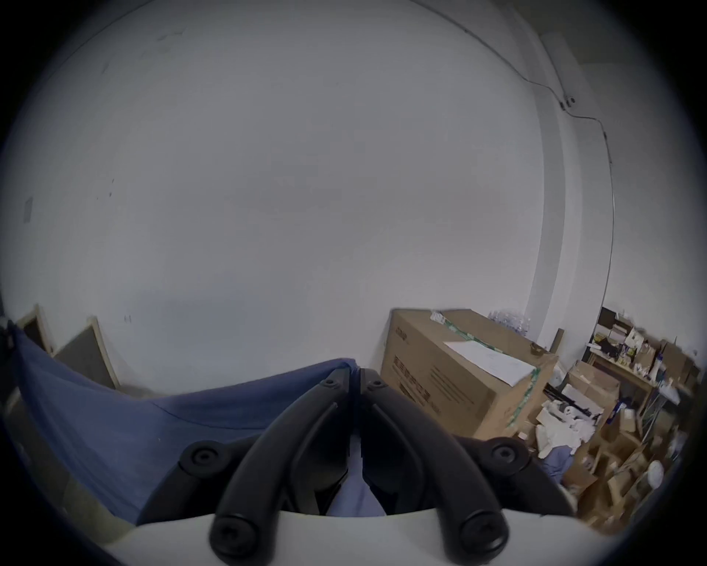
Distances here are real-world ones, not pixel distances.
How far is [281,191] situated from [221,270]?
0.367m

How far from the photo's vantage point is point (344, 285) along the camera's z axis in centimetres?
85.1

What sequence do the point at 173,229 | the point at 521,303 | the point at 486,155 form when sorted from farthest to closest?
the point at 521,303 → the point at 486,155 → the point at 173,229

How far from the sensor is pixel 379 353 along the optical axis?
100.3 centimetres

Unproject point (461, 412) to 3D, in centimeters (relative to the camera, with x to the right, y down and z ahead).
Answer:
(32.0, 38.0, 49.0)

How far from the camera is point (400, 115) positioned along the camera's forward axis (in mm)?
711

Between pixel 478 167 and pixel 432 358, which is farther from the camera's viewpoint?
pixel 478 167

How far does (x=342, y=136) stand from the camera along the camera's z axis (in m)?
0.679

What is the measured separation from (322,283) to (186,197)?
634mm

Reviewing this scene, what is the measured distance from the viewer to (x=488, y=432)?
1.573 feet

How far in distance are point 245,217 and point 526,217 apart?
1.705m

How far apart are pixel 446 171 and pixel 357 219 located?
517 millimetres

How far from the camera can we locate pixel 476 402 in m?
0.448

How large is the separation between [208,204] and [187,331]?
517 mm

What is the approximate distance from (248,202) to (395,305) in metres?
0.751

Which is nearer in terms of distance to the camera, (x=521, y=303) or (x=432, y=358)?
(x=432, y=358)

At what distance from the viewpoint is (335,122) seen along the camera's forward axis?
655mm

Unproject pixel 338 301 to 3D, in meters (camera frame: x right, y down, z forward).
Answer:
(-0.061, 0.073, 0.861)

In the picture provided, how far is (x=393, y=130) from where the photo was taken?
72.3cm

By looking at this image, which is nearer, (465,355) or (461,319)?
(465,355)

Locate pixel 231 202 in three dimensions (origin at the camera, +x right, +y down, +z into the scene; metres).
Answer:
(-0.436, -0.289, 0.634)

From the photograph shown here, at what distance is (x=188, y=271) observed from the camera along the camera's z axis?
2.100ft

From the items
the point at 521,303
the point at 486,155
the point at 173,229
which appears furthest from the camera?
the point at 521,303
